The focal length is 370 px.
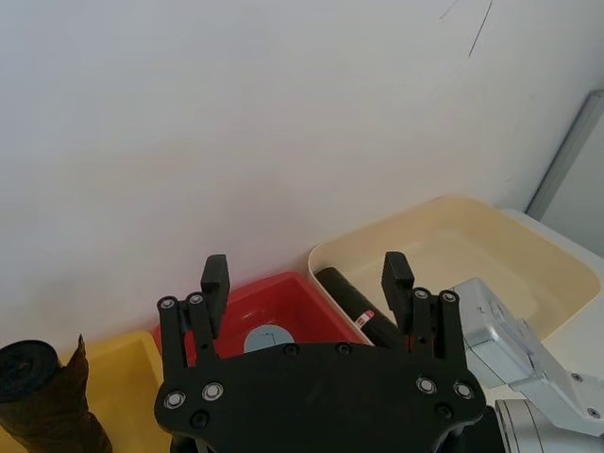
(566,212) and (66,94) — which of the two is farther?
(566,212)

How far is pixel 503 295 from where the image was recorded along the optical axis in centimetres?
56.2

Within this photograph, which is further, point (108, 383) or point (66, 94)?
point (108, 383)

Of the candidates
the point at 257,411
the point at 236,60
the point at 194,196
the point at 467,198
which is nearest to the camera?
the point at 257,411

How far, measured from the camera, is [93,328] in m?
0.366

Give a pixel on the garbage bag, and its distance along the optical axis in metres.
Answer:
(353, 306), 0.462 metres

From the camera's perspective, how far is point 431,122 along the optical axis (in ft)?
1.611

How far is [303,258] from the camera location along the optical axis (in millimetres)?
506

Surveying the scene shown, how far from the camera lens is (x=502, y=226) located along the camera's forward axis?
0.592 metres

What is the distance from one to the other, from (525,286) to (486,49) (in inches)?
13.87

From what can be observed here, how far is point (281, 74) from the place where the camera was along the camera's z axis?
33.0 centimetres

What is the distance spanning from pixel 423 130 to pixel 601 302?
401 mm

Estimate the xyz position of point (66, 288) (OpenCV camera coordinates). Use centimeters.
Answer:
(-20.7, 5.3, 32.4)

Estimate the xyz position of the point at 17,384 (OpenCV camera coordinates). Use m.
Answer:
(-0.179, 0.099, 0.232)

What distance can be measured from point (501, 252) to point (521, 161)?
0.753ft

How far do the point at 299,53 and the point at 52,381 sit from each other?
0.313 m

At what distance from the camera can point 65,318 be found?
0.339 metres

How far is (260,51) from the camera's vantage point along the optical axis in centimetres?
30.6
